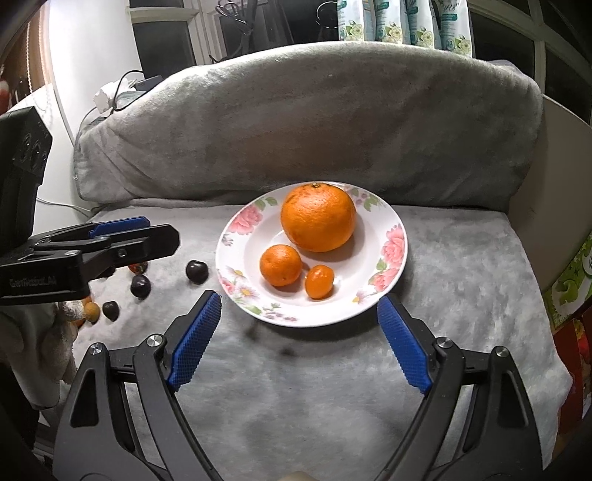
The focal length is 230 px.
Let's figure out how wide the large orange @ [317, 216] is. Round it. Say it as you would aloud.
seven centimetres
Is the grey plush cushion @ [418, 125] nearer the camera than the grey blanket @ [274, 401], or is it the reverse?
the grey blanket
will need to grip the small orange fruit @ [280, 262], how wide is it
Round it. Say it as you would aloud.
four centimetres
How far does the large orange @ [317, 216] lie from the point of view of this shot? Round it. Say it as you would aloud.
nineteen centimetres
